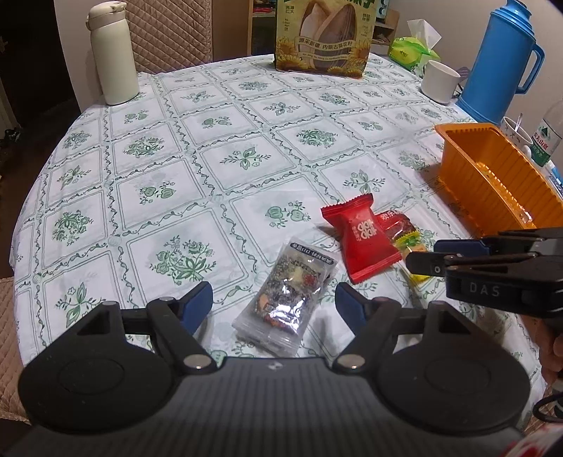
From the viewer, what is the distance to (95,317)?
2.89 inches

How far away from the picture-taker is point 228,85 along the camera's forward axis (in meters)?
0.397

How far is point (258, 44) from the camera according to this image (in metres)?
0.891

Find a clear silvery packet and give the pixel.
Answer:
(285, 292)

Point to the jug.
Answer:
(507, 59)

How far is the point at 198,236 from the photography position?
0.218 m

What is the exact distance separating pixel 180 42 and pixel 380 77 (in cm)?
80.0

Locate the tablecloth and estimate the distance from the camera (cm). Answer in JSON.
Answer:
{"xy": [217, 116], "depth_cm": 33.4}

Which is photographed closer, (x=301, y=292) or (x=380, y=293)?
(x=301, y=292)

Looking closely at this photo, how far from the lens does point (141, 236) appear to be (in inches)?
8.36

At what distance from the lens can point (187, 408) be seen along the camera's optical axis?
0.141ft

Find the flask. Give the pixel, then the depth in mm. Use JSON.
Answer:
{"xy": [112, 52], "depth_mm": 288}

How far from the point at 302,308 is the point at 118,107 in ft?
1.376

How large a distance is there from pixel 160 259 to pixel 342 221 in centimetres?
15.4

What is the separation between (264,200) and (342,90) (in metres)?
0.308

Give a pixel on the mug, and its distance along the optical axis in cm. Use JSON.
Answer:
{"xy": [440, 81], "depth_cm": 42.8}

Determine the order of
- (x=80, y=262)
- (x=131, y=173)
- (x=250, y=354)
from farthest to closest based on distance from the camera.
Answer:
(x=131, y=173)
(x=80, y=262)
(x=250, y=354)

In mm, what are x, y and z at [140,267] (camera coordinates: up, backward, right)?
(-37, -195, -110)

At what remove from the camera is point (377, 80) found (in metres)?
0.488

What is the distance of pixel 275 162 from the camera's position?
0.919 ft

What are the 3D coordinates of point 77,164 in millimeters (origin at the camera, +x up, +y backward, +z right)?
(75, -265, -257)

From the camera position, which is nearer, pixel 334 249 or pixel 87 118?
pixel 334 249
